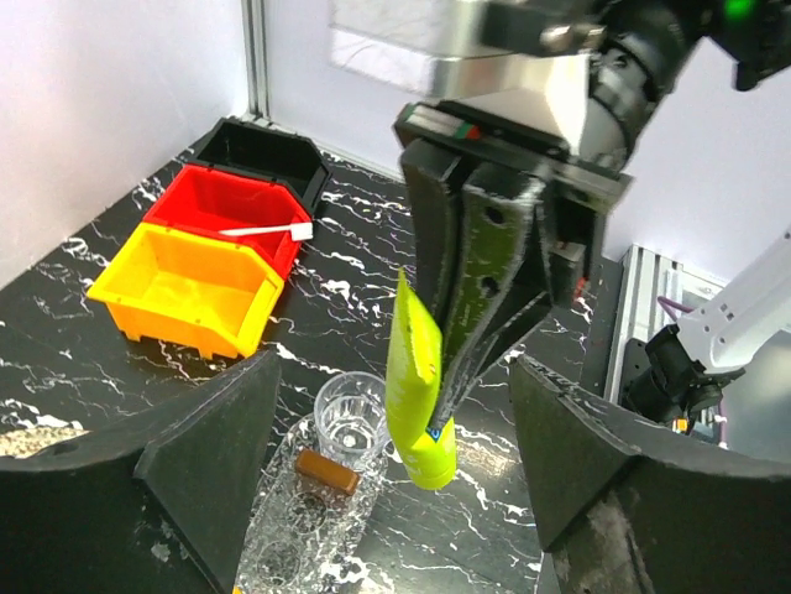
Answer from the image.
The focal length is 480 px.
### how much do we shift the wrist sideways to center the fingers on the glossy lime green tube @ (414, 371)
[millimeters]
Right: 8 mm

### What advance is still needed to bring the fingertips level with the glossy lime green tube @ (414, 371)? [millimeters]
About 10 mm

